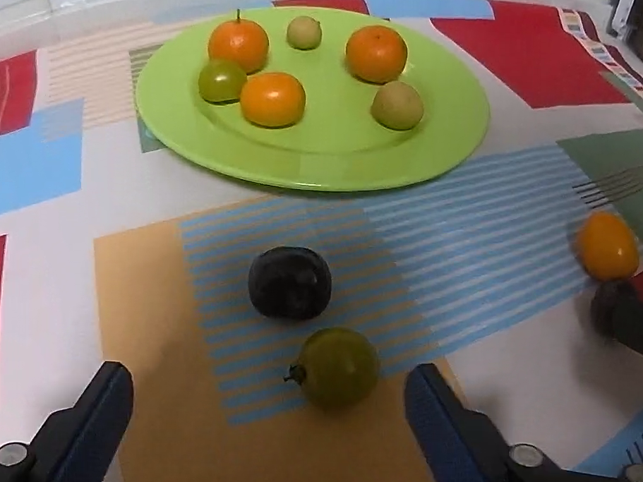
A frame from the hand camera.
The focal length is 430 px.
Question: Say someone nudges the small green fruit at <220, 80> straight away from the middle of the picture. Would it slide right or left?
Answer: Left.

Question: If every pixel's y is replaced by the image height minus y, which side of the small pale fruit at <397, 108> does the small green fruit at <220, 80> land on, left or right?
Answer: Left.

Question: If the small pale fruit at <397, 108> tows the dark fruit at <291, 280> behind it, which way is the pair heading in the image, right or left?
Answer: Right.

